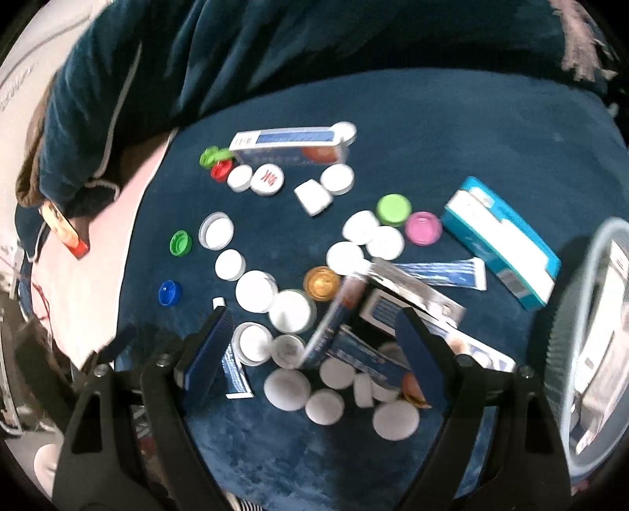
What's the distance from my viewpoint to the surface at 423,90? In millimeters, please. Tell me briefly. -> In this image, the depth of the surface at 423,90 is roughly 254 mm.
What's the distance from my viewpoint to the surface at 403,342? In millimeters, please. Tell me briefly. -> In this image, the depth of the surface at 403,342 is roughly 96 mm.
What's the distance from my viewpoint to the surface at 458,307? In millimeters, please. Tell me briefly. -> In this image, the depth of the surface at 458,307 is roughly 151 mm.
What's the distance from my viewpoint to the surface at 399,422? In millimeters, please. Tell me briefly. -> In this image, the depth of the surface at 399,422 is roughly 148 mm.
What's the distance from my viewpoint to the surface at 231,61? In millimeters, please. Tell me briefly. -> In this image, the depth of the surface at 231,61 is roughly 244 mm.
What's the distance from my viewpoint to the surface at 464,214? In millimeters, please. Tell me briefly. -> In this image, the depth of the surface at 464,214 is roughly 166 mm.
